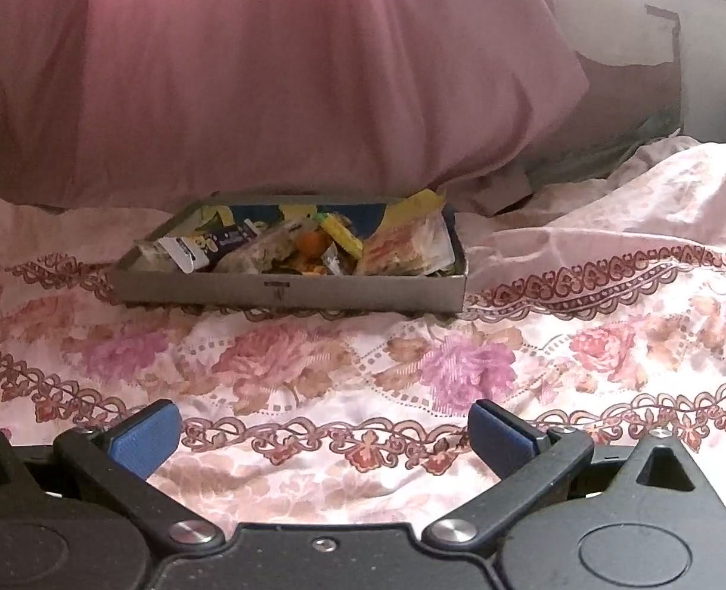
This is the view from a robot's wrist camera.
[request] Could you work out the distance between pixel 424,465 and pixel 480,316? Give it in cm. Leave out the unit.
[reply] 18.5
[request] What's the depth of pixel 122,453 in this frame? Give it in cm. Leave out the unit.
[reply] 8.8
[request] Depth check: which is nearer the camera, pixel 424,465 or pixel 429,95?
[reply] pixel 424,465
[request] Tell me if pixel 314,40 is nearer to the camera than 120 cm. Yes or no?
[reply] Yes.
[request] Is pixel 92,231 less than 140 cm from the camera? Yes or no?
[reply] Yes.
